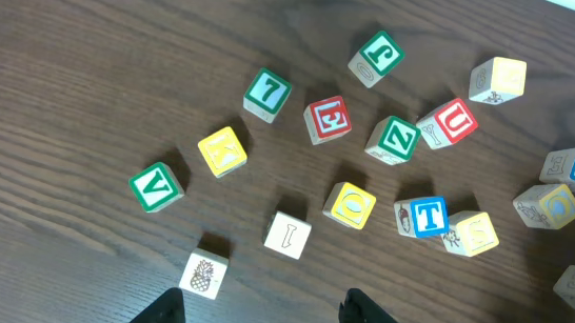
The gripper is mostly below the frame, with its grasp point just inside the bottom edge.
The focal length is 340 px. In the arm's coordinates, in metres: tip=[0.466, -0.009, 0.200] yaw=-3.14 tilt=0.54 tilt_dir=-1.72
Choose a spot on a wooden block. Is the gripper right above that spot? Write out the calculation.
Wooden block: pixel (269, 92)
Going straight down, the gripper lands at: (238, 244)
Offset right in the image ≈ 0.022 m
Offset up in the image ≈ 0.125 m
Image right, in the arm's axes = (cos(yaw), sin(yaw)) = (cos(-3.14), sin(-3.14)) = (-1.000, -0.002)
Image up, in the arm's axes = (-sin(yaw), cos(yaw)) = (0.002, -1.000)
Move = offset right × image right + offset up × image up = 0.022 × (-1.000, -0.002) + 0.125 × (0.002, -1.000) = (-0.022, -0.125) m
Goal = tip + move = (0.466, -0.009) + (-0.022, -0.125) = (0.444, -0.134) m
Length of the move = √((-0.022)² + (-0.125)²) = 0.127 m
Lined up (within 0.02 m)? 0.127 ≥ 0.02, so no
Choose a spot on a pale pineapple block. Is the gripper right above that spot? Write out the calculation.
Pale pineapple block: pixel (207, 265)
Going straight down, the gripper lands at: (238, 244)
Offset right in the image ≈ -0.024 m
Offset up in the image ≈ -0.014 m
Image right, in the arm's axes = (cos(yaw), sin(yaw)) = (cos(-3.14), sin(-3.14)) = (-1.000, -0.002)
Image up, in the arm's axes = (-sin(yaw), cos(yaw)) = (0.002, -1.000)
Move = offset right × image right + offset up × image up = -0.024 × (-1.000, -0.002) + (-0.014) × (0.002, -1.000) = (0.024, 0.014) m
Goal = tip + move = (0.466, -0.009) + (0.024, 0.014) = (0.490, 0.005) m
Length of the move = √(0.024² + 0.014²) = 0.028 m
Lined up (within 0.02 m)? 0.028 ≥ 0.02, so no
